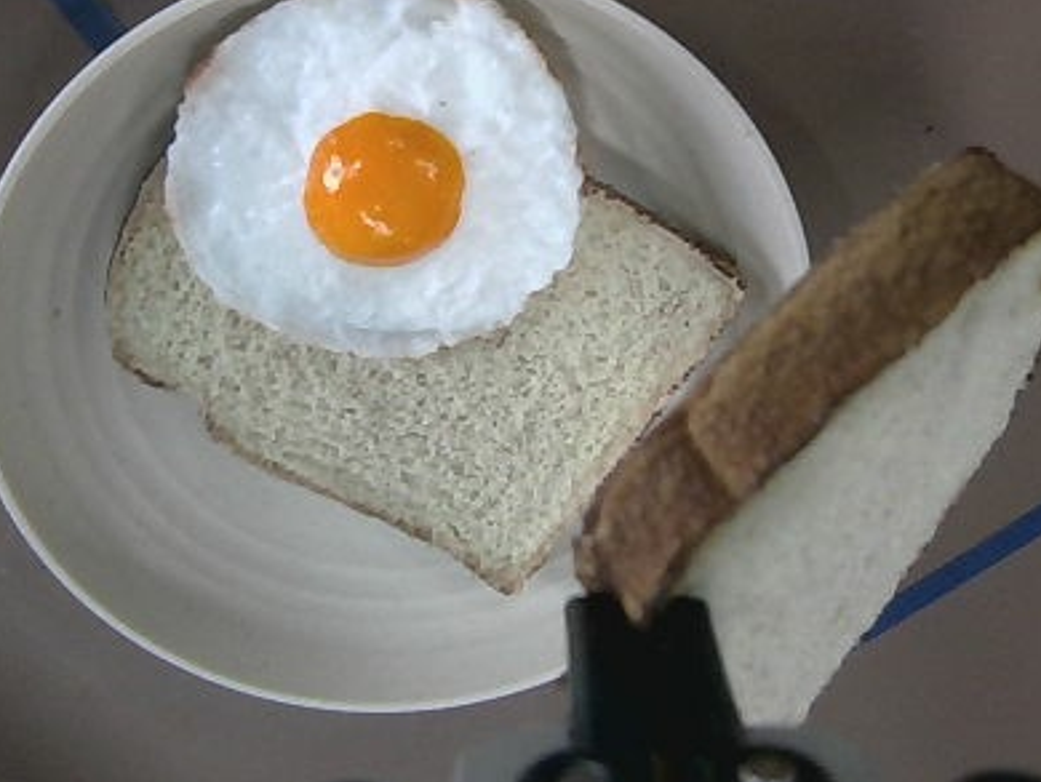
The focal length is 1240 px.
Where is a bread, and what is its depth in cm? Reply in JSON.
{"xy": [786, 495], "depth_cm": 15.3}
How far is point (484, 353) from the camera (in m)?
0.30
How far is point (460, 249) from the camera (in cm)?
28.0
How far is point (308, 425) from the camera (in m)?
0.30
